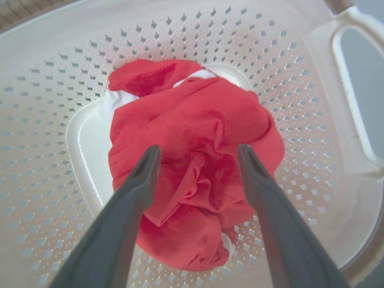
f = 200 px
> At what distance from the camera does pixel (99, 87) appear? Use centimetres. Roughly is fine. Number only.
23
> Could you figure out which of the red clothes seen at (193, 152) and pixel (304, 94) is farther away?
pixel (304, 94)
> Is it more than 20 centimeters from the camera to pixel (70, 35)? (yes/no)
No.
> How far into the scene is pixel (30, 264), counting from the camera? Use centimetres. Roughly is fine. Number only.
15
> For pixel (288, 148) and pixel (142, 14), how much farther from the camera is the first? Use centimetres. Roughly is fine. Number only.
9
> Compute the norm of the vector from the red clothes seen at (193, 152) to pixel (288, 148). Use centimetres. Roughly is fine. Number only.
15
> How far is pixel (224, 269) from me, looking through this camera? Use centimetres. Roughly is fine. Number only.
18
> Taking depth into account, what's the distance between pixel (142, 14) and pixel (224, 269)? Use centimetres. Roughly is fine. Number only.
22
